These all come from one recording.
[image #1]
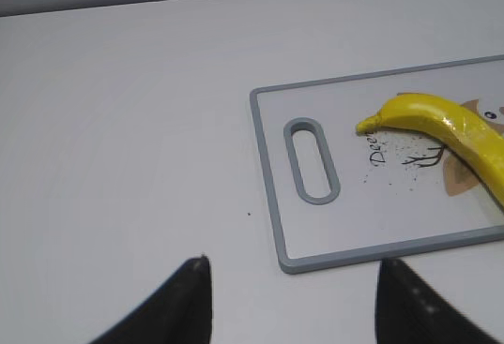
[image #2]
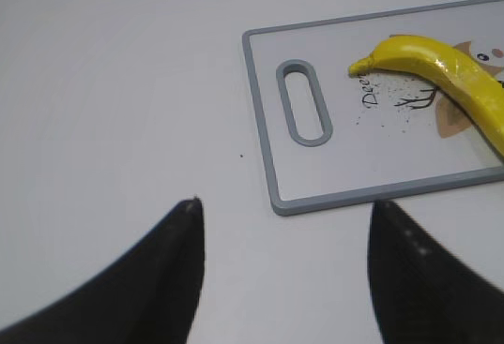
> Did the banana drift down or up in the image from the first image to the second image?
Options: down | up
up
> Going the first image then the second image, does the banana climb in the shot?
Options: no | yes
yes
